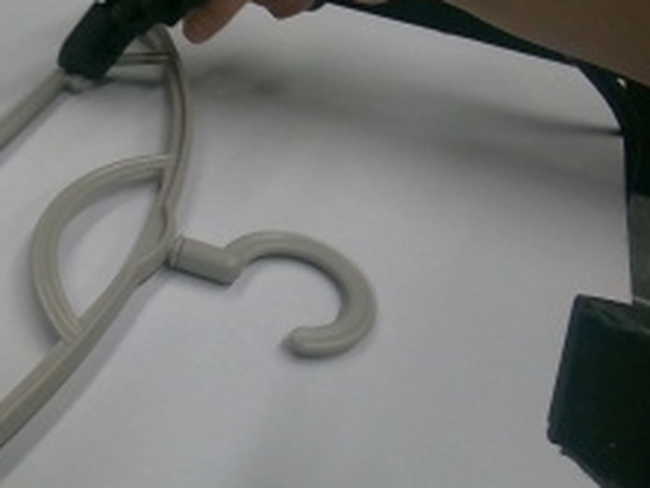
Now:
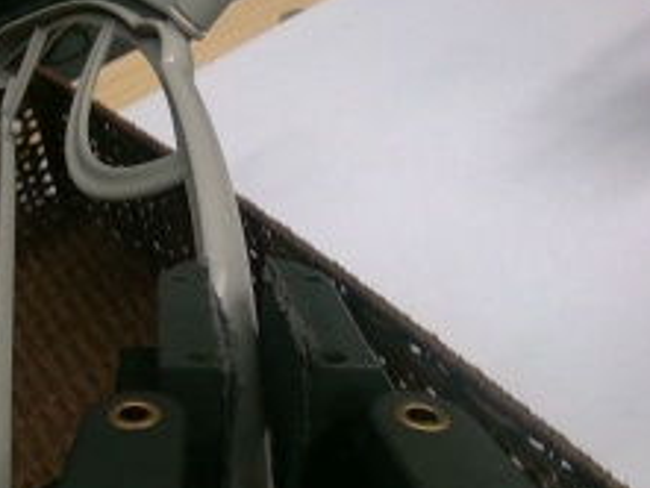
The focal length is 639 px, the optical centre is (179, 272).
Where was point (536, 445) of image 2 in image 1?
out of view
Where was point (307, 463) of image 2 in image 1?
on the gripper
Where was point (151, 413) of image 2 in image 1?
on the gripper
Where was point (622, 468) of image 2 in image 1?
out of view
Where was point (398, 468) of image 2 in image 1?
on the gripper
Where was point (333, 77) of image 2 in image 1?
out of view
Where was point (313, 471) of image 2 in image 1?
on the gripper
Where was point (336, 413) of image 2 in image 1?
on the gripper
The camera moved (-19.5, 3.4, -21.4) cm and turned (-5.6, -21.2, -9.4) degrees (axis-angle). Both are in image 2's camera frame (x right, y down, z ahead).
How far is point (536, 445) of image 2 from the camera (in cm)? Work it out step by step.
In image 1: out of view, so can't triangulate
Estimated depth ≈ 21.5 cm
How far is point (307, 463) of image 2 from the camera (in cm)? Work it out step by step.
In image 1: it moves with the camera, so can't triangulate
Estimated depth ≈ 7.9 cm
